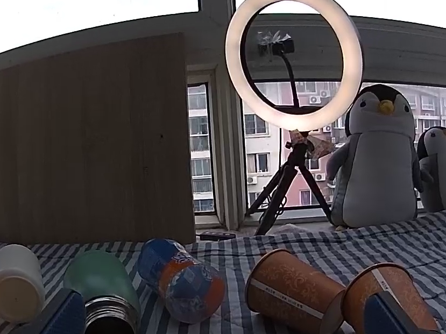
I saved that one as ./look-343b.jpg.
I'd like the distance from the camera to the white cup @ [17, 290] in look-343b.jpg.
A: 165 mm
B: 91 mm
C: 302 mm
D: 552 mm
C
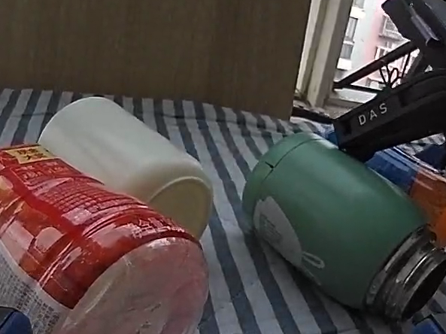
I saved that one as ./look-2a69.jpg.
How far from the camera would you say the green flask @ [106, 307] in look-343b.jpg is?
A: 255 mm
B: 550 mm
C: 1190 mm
A
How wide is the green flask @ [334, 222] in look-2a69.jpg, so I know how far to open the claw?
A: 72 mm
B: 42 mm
A
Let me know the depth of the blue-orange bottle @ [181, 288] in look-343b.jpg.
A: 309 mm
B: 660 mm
A
